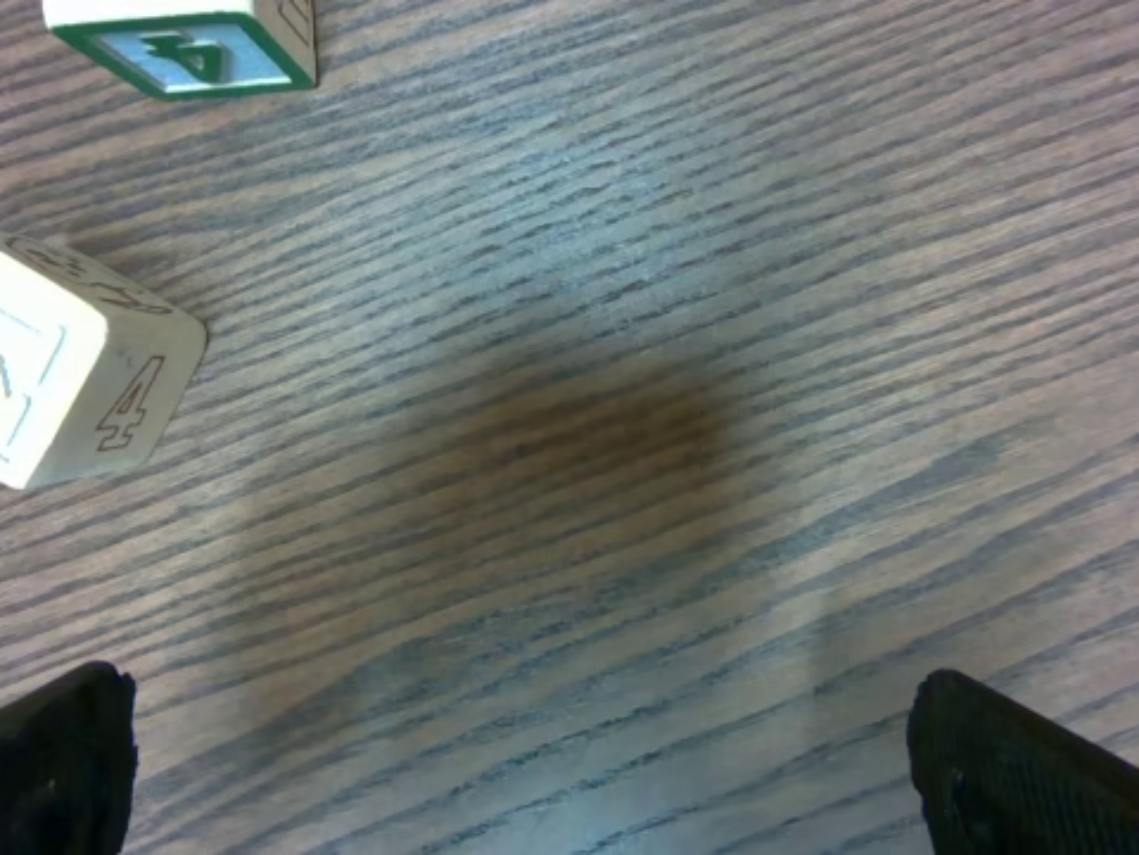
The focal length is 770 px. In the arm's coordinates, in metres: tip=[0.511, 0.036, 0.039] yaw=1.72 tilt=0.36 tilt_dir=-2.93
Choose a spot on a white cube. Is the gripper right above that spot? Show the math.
White cube: at (29, 364)
Where the gripper would land: (547, 602)
Error right in the picture ≈ -0.074 m
Error up in the picture ≈ 0.042 m
Picture right, in the arm's axes = (cos(yaw), sin(yaw)) = (cos(1.72), sin(1.72)) = (-0.149, 0.989)
Picture up, in the arm's axes = (-sin(yaw), cos(yaw)) = (-0.989, -0.149)
Move = error right * picture right + error up * picture up = -0.074 * (-0.149, 0.989) + 0.042 * (-0.989, -0.149) = (-0.031, -0.079) m
Goal = tip + move = (0.511, 0.036) + (-0.031, -0.079) = (0.480, -0.043) m
Length of the move = sqrt((-0.031)^2 + (-0.079)^2) = 0.085 m
Lined up (within 0.02 m)? 0.085 >= 0.02, so no
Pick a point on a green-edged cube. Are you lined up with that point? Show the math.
Green-edged cube: at (193, 48)
Where the gripper would land: (547, 602)
Error right in the picture ≈ -0.054 m
Error up in the picture ≈ 0.090 m
Picture right, in the arm's axes = (cos(yaw), sin(yaw)) = (cos(1.72), sin(1.72)) = (-0.149, 0.989)
Picture up, in the arm's axes = (-sin(yaw), cos(yaw)) = (-0.989, -0.149)
Move = error right * picture right + error up * picture up = -0.054 * (-0.149, 0.989) + 0.090 * (-0.989, -0.149) = (-0.081, -0.067) m
Goal = tip + move = (0.511, 0.036) + (-0.081, -0.067) = (0.430, -0.031) m
Length of the move = sqrt((-0.081)^2 + (-0.067)^2) = 0.105 m
Lined up (within 0.02 m)? 0.105 >= 0.02, so no
